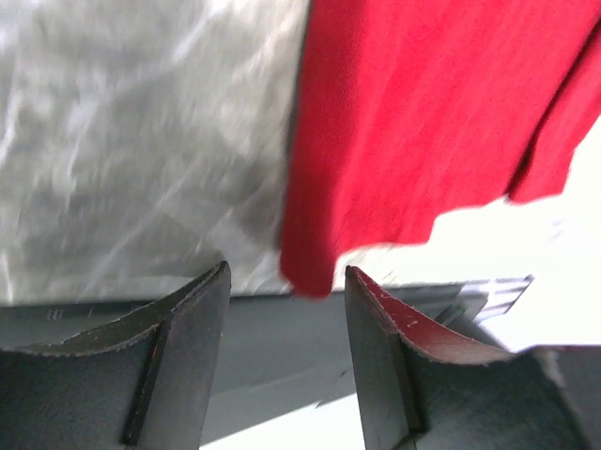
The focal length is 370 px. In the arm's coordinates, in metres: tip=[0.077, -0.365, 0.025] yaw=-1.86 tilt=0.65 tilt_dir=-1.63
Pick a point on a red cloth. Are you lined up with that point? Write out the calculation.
Red cloth: pixel (441, 105)
Going straight down, the gripper lands at: (264, 249)
Error right in the picture: about 0.093 m
Error up in the picture: about 0.043 m
Picture right, in the arm's axes = (cos(yaw), sin(yaw)) = (cos(-1.86), sin(-1.86)) = (-0.285, -0.958)
Picture up, in the arm's axes = (-sin(yaw), cos(yaw)) = (0.958, -0.285)
Move = error right * picture right + error up * picture up = 0.093 * (-0.285, -0.958) + 0.043 * (0.958, -0.285) = (0.015, -0.101) m
Goal = tip + move = (0.077, -0.365) + (0.015, -0.101) = (0.092, -0.466) m
Distance to move = sqrt(0.015^2 + (-0.101)^2) = 0.102 m
Lined up (within 0.02 m)? 0.102 >= 0.02, so no
